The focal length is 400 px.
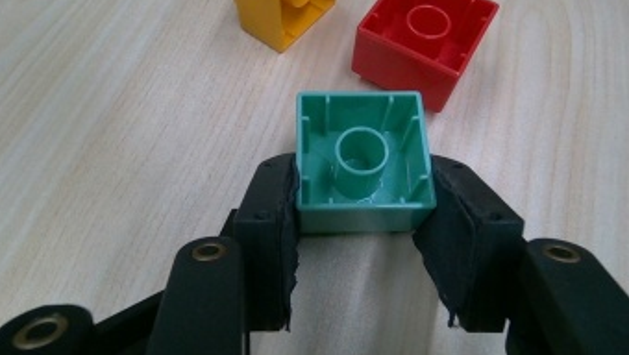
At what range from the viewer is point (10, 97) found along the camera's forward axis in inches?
5.10

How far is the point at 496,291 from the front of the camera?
0.235 ft

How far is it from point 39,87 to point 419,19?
0.402ft

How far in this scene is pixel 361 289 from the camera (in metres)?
0.106

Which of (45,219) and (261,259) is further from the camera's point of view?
(45,219)

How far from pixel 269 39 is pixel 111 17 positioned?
0.059 metres

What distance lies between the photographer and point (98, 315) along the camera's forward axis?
0.339 feet

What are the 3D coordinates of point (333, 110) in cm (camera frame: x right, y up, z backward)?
(0.5, 1.6, -9.7)

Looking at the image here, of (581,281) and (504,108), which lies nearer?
(581,281)

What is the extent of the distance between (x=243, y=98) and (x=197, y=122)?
0.65 inches

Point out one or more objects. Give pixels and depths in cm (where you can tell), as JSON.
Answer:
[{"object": "green block", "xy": [363, 165]}, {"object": "red block", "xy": [426, 34], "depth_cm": 12.2}]

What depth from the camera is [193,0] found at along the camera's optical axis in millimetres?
147

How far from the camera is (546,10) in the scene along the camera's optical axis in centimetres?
14.7

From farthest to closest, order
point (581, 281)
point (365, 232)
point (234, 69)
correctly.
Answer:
point (234, 69)
point (365, 232)
point (581, 281)

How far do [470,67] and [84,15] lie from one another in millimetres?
138

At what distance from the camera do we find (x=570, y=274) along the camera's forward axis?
60 mm

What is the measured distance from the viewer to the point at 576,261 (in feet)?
0.206

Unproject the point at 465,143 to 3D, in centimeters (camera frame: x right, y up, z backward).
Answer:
(4.7, 1.1, -12.4)
